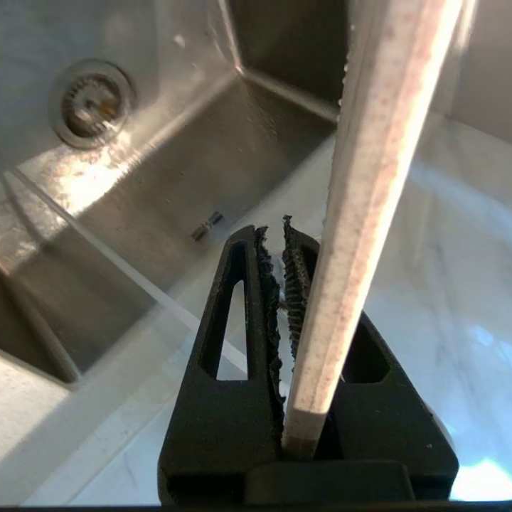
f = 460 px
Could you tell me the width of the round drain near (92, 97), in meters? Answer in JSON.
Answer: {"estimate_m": 0.108}
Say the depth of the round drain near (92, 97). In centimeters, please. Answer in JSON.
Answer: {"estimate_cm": 58.6}
